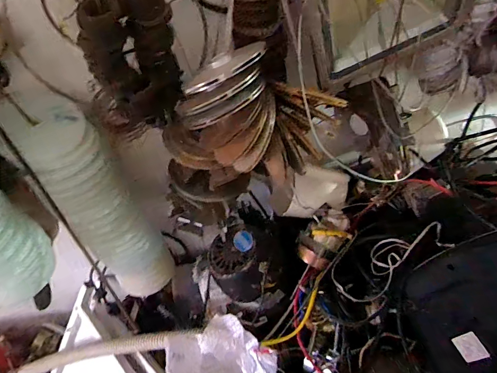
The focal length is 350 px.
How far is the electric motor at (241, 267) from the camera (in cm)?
67.7
